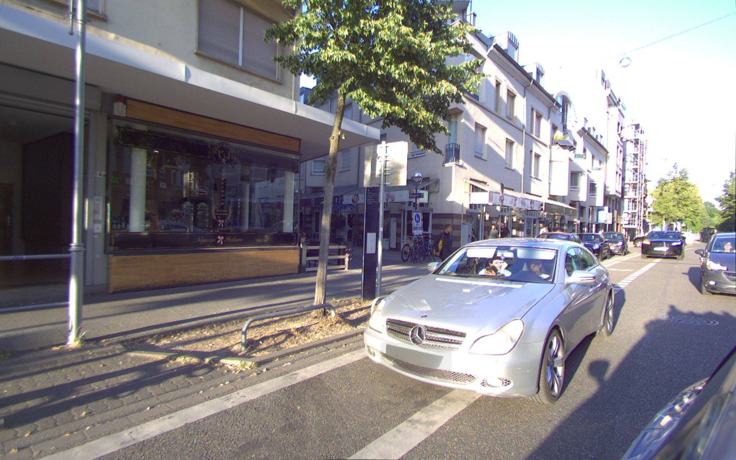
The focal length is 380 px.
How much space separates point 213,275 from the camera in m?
8.70

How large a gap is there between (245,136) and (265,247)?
8.83 ft

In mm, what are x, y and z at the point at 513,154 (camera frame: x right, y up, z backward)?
(9028, 4096, -22846)

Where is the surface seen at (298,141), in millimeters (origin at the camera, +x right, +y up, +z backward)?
(-1780, 2226, -10452)

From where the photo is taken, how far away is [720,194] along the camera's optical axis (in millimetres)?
60124

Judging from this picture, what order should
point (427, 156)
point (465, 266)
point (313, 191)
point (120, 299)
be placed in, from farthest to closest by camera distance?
point (313, 191) → point (427, 156) → point (120, 299) → point (465, 266)

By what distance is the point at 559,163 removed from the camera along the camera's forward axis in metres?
28.5

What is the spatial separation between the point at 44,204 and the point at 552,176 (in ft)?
96.2

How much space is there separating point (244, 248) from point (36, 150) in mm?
6537

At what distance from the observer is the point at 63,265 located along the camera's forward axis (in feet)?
28.9

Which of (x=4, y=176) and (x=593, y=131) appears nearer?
(x=4, y=176)

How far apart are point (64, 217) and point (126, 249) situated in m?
2.81

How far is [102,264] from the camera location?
23.5ft

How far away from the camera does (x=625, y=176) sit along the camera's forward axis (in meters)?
54.5

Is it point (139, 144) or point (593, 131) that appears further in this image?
point (593, 131)

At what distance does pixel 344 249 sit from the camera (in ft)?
40.0

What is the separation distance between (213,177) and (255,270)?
9670 millimetres

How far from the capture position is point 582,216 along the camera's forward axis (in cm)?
3526

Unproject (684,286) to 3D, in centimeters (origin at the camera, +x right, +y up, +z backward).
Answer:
(850, -154, -1005)

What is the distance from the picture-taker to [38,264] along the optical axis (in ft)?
31.0

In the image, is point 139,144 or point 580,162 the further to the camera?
point 580,162

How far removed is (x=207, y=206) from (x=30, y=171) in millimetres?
7366

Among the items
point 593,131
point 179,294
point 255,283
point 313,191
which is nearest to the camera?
point 179,294
